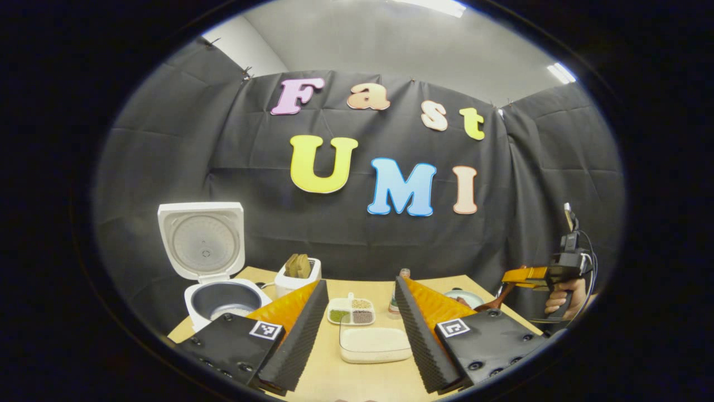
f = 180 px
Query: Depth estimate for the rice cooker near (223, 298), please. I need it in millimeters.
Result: Roughly 371 millimeters from the viewpoint.
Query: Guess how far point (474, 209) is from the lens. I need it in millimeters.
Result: Its depth is about 911 millimeters.
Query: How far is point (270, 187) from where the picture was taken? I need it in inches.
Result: Roughly 34.4 inches from the viewpoint.
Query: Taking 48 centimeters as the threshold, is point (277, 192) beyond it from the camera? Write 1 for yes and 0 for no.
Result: 1
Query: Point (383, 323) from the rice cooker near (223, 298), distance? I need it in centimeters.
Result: I get 55.4 centimeters.
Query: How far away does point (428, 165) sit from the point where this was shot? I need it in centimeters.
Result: Roughly 89.4 centimeters.
